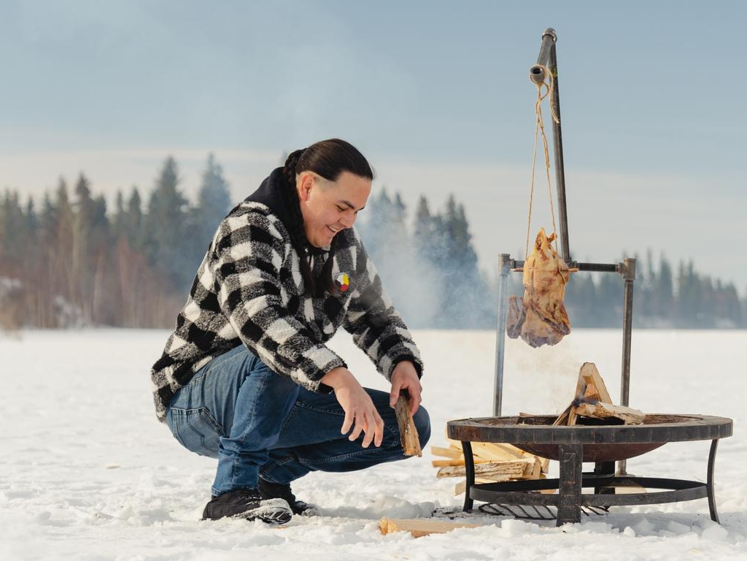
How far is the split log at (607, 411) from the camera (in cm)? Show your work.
Opposite edges: (570, 412), (644, 413)
Physical size ≈ 30.0 cm
Size in the image = √((644 - 570)² + (413 - 412)²) = 74 px
Focal length ≈ 1170 px
Distance from the camera = focal length · physical size / size in the image = 1170 · 30.0 / 74 = 474.3 cm
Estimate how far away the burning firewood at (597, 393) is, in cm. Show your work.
Opposite edges: (555, 420), (644, 420)
Physical size ≈ 36.9 cm
Size in the image = 644 - 555 = 89 px
Distance from the camera = focal length · physical size / size in the image = 1170 · 36.9 / 89 = 485.1 cm
